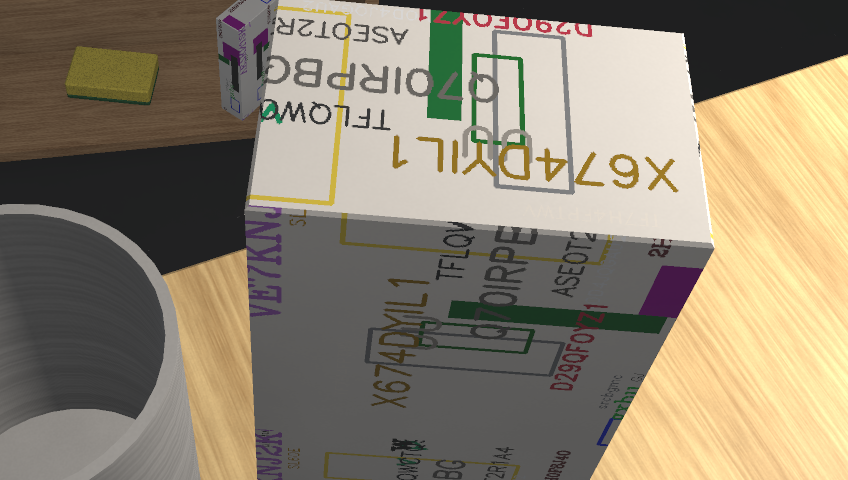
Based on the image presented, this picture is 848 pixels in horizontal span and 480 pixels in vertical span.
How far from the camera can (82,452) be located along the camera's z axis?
14.11 inches

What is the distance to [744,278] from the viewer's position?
42.8 cm

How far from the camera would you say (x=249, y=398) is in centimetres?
37.9

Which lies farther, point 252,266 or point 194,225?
point 194,225

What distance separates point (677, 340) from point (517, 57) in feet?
0.600

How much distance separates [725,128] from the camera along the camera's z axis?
47.0cm

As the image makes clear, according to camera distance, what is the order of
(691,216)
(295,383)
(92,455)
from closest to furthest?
(691,216) < (295,383) < (92,455)

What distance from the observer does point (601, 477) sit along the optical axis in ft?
1.232

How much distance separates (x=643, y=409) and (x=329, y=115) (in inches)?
7.70

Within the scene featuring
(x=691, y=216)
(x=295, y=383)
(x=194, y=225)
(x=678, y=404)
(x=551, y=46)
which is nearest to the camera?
(x=691, y=216)

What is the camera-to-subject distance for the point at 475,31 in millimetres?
262

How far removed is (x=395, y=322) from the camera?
261mm

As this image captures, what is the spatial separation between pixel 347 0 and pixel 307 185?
137.9cm

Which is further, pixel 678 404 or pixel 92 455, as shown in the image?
pixel 678 404

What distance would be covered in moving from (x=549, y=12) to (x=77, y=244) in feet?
5.216

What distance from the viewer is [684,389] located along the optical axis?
1.305 feet

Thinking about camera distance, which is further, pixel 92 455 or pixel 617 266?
pixel 92 455

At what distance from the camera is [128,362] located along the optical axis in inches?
13.12

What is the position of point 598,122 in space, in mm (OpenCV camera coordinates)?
(38, -26, 250)

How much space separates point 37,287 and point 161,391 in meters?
0.071

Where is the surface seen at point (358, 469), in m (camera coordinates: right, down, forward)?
(-0.019, 0.066, 0.328)

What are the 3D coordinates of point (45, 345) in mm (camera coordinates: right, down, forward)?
(-110, 31, 333)

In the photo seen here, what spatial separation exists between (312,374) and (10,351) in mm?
103
